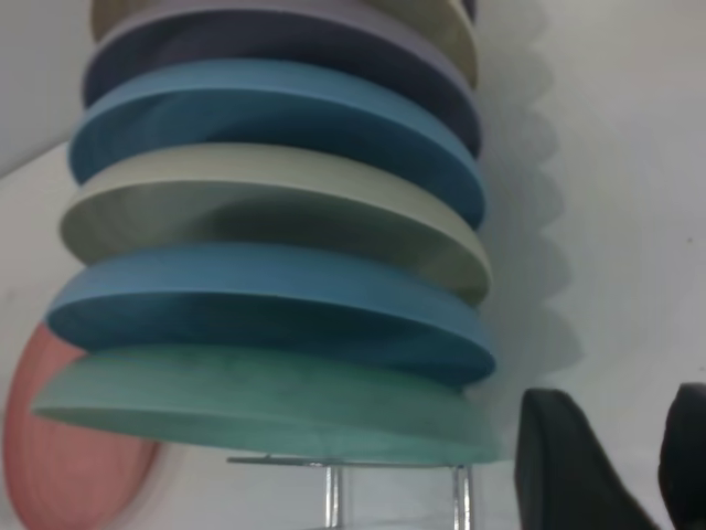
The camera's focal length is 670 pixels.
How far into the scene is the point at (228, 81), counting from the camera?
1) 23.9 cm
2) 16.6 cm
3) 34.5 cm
1)
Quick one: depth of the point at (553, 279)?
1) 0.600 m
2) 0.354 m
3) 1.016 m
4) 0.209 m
2)
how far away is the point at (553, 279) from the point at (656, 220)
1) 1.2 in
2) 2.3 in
2)
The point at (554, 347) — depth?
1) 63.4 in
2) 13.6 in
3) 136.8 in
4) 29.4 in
2)
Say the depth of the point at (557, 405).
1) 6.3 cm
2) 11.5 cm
2)
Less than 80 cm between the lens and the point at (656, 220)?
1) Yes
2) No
1)
